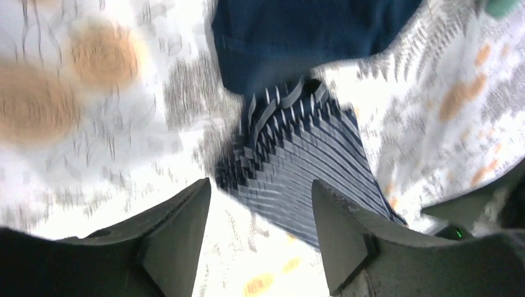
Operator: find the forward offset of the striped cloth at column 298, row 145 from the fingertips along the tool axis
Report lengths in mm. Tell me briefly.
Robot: 50mm along the approach axis.
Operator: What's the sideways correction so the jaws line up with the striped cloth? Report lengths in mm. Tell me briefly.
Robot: Should be 28mm to the right.
